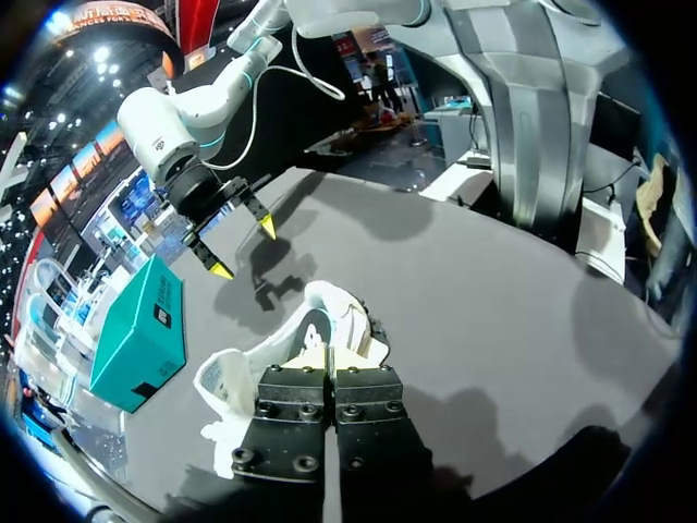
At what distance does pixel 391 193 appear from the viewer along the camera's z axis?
50.0cm

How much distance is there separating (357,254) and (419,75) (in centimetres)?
105.3

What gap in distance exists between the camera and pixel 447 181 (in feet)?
2.698

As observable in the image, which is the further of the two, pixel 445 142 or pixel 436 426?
pixel 445 142

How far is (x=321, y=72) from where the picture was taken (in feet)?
6.314

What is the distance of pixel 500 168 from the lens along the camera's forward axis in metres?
0.546

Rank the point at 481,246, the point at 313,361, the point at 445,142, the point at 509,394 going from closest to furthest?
the point at 313,361, the point at 509,394, the point at 481,246, the point at 445,142

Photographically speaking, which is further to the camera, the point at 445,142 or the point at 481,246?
the point at 445,142

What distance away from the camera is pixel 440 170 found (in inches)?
75.17

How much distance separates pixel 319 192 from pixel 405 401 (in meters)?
0.577

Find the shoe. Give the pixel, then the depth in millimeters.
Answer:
(317,332), 230 millimeters

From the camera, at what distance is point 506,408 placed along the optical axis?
0.155 m

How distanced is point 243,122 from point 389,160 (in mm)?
1625

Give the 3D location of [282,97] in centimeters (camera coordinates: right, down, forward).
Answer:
(-59.9, -168.3, 189.2)

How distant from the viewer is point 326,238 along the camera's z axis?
18.85 inches

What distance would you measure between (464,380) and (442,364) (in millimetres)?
34

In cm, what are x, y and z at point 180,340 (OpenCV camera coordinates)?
(-36.6, 18.2, 41.1)

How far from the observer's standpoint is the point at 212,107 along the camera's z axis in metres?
0.315
